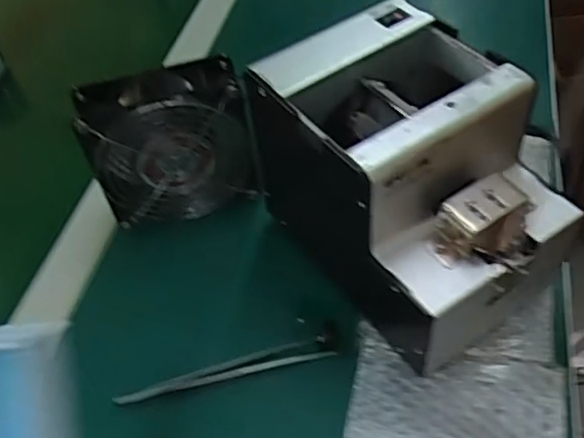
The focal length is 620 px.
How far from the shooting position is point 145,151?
45.6cm

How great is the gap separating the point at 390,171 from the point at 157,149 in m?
0.201

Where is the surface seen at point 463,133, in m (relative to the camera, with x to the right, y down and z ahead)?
(0.096, -0.048, 0.346)

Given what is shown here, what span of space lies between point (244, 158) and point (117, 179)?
0.320 feet

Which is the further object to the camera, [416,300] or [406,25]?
[406,25]

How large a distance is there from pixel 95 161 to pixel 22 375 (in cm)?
25.8

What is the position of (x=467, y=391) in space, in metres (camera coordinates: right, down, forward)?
(0.111, 0.109, 0.391)

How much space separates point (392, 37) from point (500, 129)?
0.094m

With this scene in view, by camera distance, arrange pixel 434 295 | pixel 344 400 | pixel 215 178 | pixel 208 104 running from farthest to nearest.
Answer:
pixel 215 178, pixel 208 104, pixel 344 400, pixel 434 295

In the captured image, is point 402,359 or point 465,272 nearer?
point 465,272

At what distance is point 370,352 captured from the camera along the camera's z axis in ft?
1.374

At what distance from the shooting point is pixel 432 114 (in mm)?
349

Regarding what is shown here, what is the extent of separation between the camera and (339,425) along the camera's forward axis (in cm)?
38.8

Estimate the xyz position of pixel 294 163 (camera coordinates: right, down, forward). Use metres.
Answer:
(0.001, -0.041, 0.461)

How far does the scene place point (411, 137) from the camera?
338mm

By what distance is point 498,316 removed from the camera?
16.60 inches

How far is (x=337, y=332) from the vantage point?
0.426 metres

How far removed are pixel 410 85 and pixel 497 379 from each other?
20.2 cm

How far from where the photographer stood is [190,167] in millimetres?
477

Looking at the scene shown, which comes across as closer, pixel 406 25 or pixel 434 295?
pixel 434 295

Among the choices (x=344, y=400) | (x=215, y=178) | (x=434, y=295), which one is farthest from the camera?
(x=215, y=178)

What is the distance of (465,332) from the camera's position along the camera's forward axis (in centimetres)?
41.8
